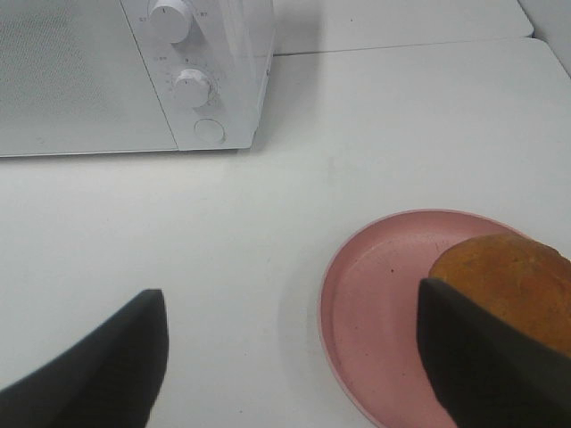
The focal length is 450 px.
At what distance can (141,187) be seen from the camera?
52.7 cm

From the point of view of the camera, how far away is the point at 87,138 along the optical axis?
540mm

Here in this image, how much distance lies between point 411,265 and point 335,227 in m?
0.09

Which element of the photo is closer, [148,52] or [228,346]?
[228,346]

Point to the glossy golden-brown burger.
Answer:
[504, 277]

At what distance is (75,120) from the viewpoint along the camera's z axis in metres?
0.52

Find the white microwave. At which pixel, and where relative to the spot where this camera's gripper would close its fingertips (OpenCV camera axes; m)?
[88, 80], offset (-0.210, -0.156, 0.359)

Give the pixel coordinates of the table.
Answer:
(401, 134)

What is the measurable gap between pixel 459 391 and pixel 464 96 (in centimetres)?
57.5

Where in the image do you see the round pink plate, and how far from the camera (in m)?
(375, 293), 0.398 m

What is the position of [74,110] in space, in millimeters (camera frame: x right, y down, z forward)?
(-238, -98, 508)

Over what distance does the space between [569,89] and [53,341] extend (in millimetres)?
689

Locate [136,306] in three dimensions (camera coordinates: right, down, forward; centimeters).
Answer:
(-3.8, 2.8, 11.5)

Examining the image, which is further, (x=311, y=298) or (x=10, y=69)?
(x=10, y=69)

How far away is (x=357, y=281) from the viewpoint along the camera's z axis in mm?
406

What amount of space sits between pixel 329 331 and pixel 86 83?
359mm

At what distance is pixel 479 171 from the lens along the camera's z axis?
1.661 feet

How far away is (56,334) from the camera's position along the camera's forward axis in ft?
0.27

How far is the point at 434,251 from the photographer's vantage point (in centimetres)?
42.4

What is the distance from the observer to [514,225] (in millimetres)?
450

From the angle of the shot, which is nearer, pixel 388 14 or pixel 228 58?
pixel 228 58
